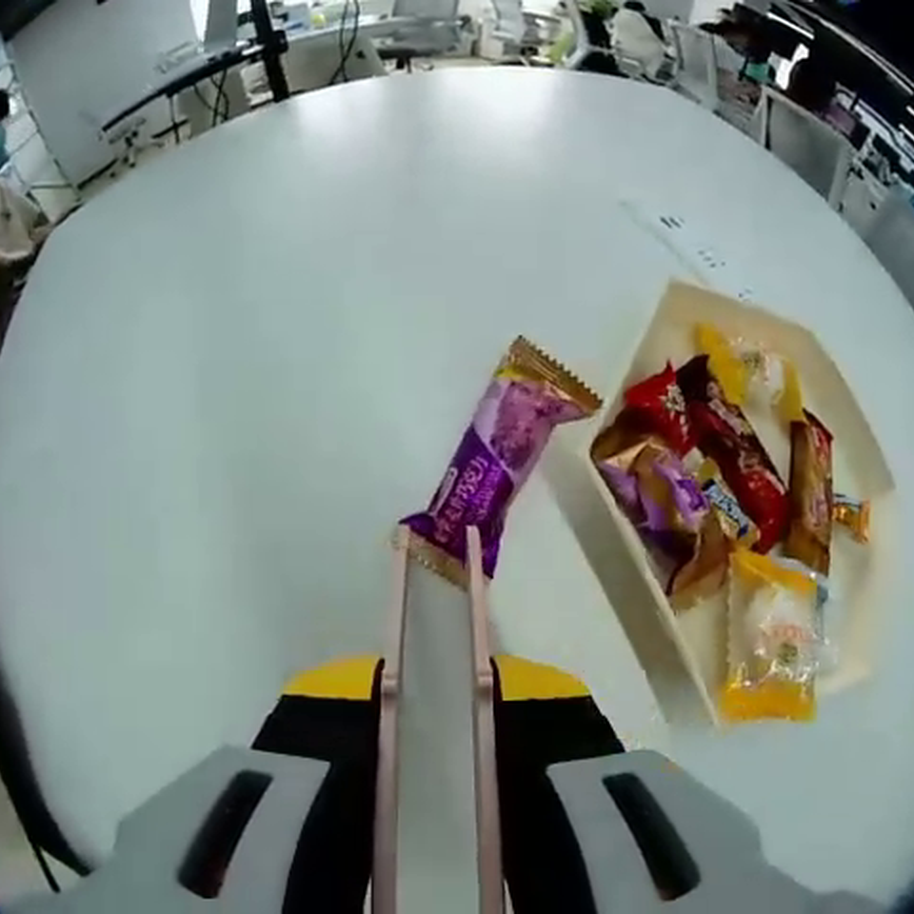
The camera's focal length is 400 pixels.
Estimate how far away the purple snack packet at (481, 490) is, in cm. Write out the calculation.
Actual span ≈ 8.2 cm
Edges: (432, 568), (561, 366)
Span in pixels = √((561 - 432)² + (568 - 366)²) = 240 px
Depth = focal length × actual span / span in pixels = 400 × 8.2 / 240 = 13.7 cm
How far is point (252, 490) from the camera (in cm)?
15.6
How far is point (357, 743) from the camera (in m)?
0.062
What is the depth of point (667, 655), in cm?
12.9
